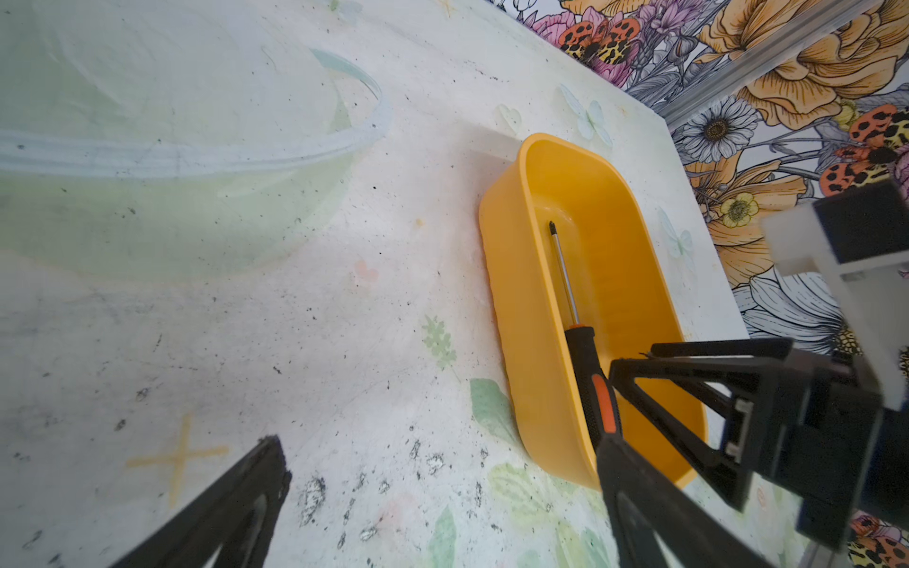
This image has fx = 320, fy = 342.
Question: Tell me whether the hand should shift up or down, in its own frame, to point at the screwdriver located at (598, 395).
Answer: Down.

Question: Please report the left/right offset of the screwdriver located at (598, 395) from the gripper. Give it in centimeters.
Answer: 11.9 centimetres to the right.

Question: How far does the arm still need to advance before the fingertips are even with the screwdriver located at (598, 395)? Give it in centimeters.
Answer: 12.2 centimetres.

